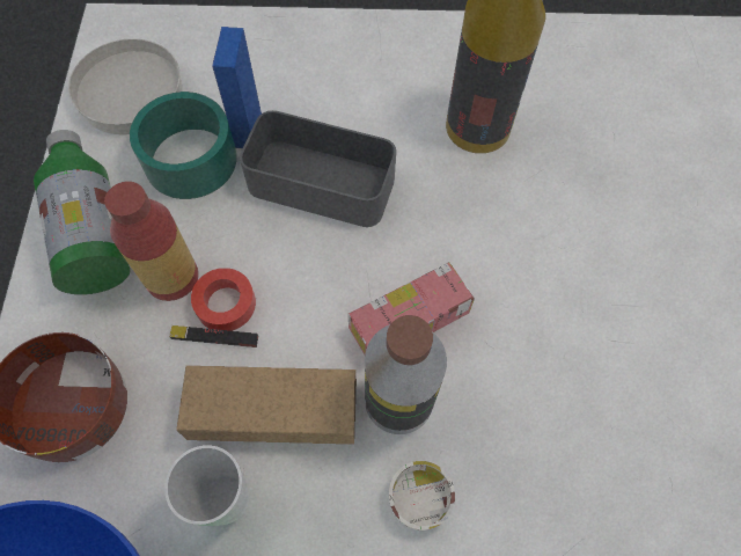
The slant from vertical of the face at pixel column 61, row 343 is 2 deg.
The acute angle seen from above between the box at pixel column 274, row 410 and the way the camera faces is 90 deg.
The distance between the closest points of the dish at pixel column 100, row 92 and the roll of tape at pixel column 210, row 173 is 1.0 cm.
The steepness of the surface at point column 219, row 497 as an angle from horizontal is 0 deg.
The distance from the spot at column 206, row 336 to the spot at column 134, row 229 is 12.2 cm.
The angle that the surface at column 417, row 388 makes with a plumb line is 28 deg.
